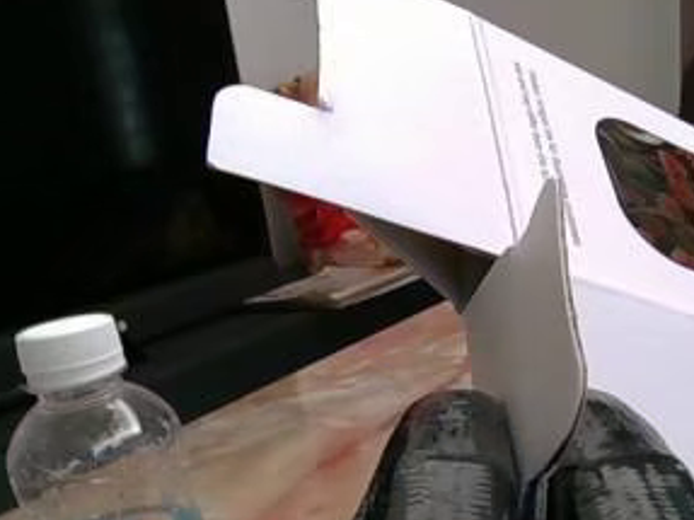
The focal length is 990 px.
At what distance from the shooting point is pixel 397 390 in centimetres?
65.3

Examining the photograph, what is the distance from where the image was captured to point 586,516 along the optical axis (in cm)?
6.7

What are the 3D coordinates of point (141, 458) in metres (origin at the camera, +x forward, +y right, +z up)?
(0.310, -0.064, -0.063)

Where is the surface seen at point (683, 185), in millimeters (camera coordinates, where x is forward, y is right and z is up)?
(172, 60, 13)

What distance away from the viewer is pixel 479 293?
0.116 metres

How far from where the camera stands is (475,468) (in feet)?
0.238

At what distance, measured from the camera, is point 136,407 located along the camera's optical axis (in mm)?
315

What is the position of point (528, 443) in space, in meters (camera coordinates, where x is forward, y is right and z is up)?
(0.084, 0.016, -0.016)

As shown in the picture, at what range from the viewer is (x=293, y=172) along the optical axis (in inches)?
4.40

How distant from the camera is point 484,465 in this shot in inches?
2.89

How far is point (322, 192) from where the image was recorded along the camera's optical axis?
11.1 centimetres

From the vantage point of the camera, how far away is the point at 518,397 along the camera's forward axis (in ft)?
0.294

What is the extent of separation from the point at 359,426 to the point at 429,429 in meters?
0.517

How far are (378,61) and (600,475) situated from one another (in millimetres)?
85

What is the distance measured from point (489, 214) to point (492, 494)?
0.059 meters
